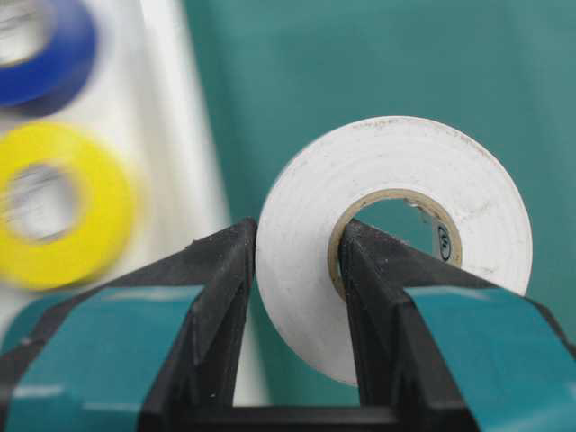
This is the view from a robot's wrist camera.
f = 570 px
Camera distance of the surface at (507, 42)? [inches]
9.9
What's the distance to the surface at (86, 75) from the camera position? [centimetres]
26.6
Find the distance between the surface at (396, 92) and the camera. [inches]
10.0
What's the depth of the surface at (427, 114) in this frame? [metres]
0.251
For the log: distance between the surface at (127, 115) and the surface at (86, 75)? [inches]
1.0
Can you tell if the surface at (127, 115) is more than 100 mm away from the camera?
Yes
